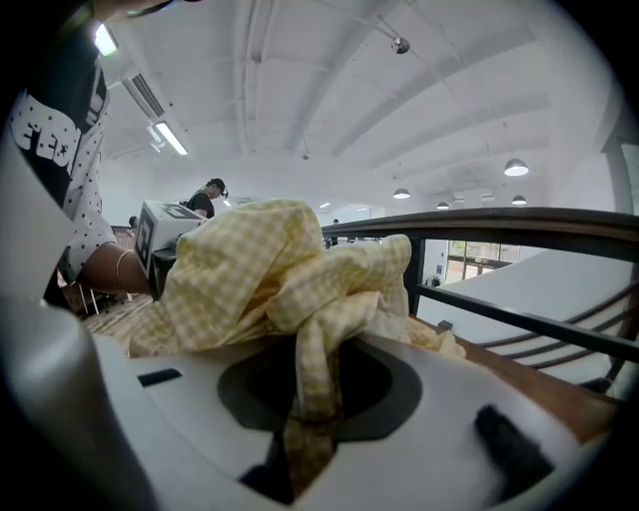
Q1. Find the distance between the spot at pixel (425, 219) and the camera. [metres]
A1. 0.384 m

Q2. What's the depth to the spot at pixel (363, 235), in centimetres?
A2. 68.9 cm

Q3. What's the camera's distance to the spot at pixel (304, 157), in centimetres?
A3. 339.0 cm

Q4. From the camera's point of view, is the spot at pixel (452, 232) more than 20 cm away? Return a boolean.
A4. true

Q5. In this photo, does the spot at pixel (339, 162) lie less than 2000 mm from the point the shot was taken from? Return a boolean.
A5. false

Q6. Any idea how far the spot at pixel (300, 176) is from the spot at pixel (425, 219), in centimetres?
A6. 513.2 cm

